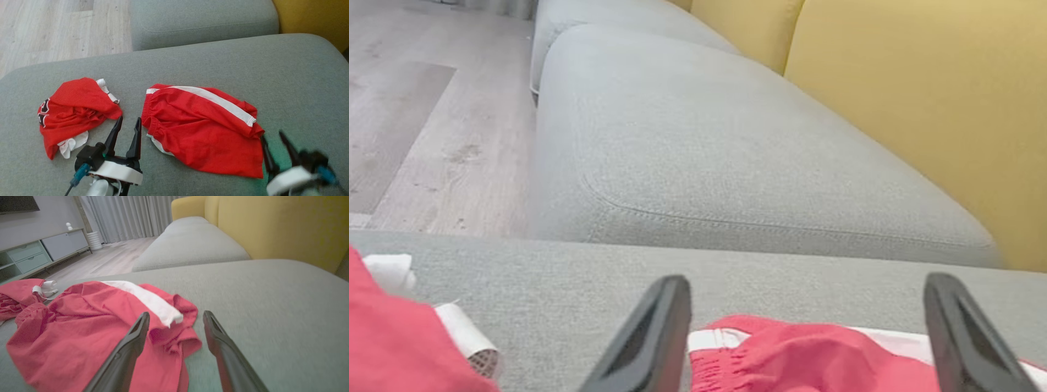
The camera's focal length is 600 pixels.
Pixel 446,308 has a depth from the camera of 22.6cm.
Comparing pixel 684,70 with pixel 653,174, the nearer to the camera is pixel 653,174.
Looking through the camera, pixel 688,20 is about 217.0cm away.
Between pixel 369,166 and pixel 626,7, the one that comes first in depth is pixel 369,166.
